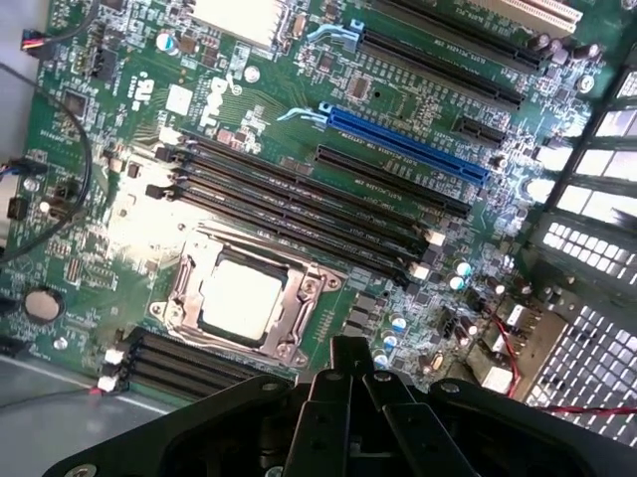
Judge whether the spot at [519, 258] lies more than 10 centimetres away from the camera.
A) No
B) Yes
B
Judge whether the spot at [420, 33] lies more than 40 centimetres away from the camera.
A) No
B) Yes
A
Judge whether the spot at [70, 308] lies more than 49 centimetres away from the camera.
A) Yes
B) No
B
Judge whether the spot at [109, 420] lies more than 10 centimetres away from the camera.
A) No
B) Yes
B
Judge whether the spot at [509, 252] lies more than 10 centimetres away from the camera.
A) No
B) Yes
B
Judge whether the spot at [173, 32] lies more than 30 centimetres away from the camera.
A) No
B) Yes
A
